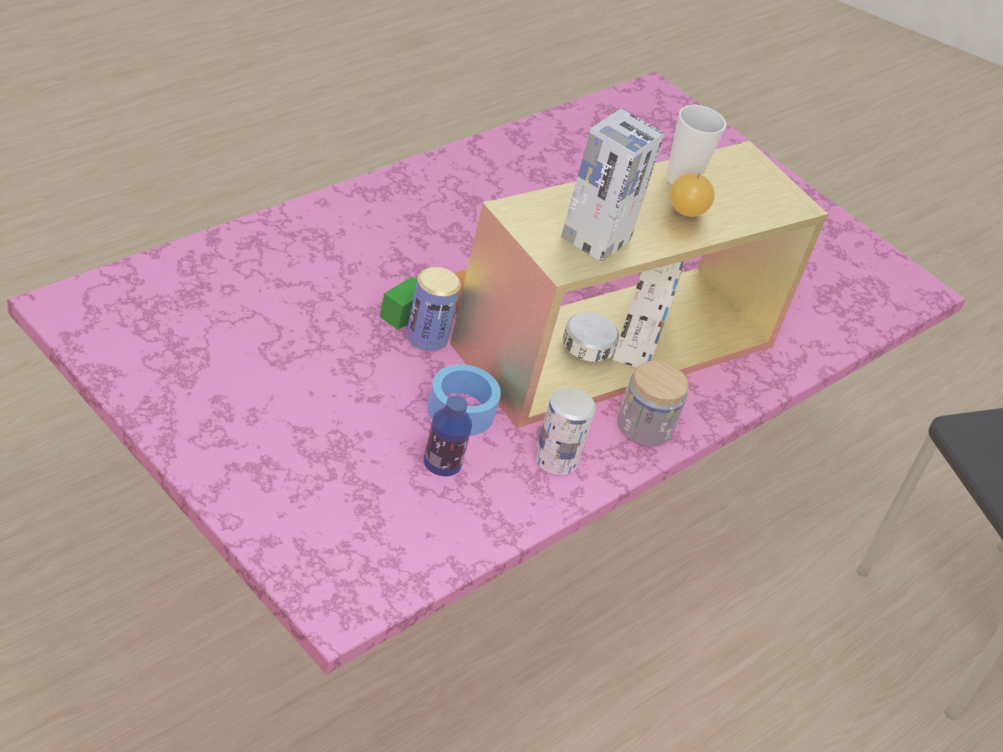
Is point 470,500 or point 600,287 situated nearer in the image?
point 470,500

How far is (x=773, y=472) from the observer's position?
12.172 ft

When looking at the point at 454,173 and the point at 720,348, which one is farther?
the point at 454,173

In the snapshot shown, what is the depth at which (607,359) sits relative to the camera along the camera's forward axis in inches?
99.57

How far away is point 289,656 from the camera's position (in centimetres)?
307.8

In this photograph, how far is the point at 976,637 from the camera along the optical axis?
11.339ft

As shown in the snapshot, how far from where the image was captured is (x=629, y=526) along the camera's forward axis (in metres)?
3.497

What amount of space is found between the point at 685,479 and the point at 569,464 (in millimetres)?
1349

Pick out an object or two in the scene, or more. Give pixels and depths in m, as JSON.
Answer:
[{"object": "can", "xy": [433, 309], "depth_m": 2.424}, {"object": "jar", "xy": [653, 403], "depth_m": 2.368}]

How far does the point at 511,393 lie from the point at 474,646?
0.941 metres

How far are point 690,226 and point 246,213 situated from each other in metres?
1.894

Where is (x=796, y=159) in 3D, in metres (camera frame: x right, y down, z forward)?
(0.860, -0.633, 4.697)

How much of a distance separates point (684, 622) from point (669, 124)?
1021 mm

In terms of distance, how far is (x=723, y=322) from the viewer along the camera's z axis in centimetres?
265.3

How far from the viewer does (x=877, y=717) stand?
3246 millimetres

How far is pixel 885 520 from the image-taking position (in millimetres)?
3411

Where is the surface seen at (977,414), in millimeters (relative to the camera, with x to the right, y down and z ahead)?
(968, 79, 3273)

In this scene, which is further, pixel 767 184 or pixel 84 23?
pixel 84 23
